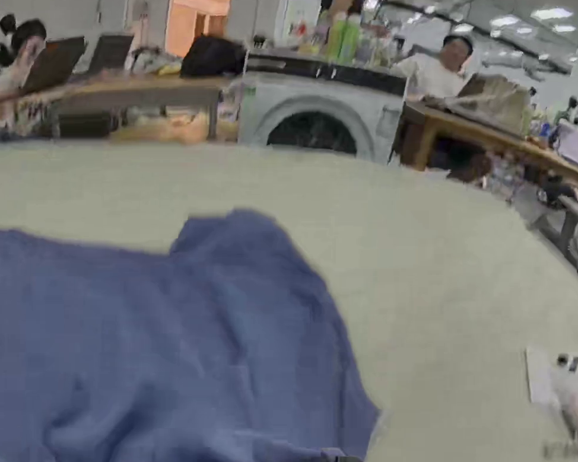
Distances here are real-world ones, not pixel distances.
1. Please determine how far apart the point at (218, 148) and the point at (146, 94) are. Reply in plain English.
It's about 0.452m.
2. Judging from the image, how far is the point at (419, 401) from the point at (233, 424)? Reply in plain English.
Looks like 0.164m.
3. Can you see whether the point at (560, 322) or the point at (218, 148) is farther from the camera? Reply in plain English.
The point at (218, 148), I'd say.
4. How far away from the viewer does the point at (472, 297) sit? Reply in plain English.
Roughly 0.405m.
5. Of the two, the point at (419, 401) and the point at (291, 80), which is closest to the camera? Reply in plain English.
That would be the point at (419, 401).
6. Depth to the point at (146, 94), please. Reply in plain English.
It's about 1.110m away.
7. Now find how far the point at (560, 322) is from the point at (472, 297). Reply in plain English.
Straight line: 0.163m.
8. Is the point at (233, 424) at less than 0.3m from the camera? Answer yes or no.
Yes.
